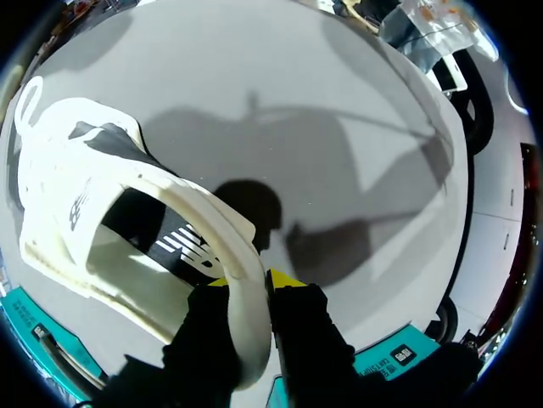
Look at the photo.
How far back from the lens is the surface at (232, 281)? It's roughly 8.6 cm from the lens.
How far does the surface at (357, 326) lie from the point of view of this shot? I'd estimate 21.0 cm.
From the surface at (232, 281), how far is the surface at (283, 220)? It's about 9.2 cm.
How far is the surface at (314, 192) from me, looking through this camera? Approximately 17.1 cm.
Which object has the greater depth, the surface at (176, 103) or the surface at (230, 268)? The farther one is the surface at (176, 103).
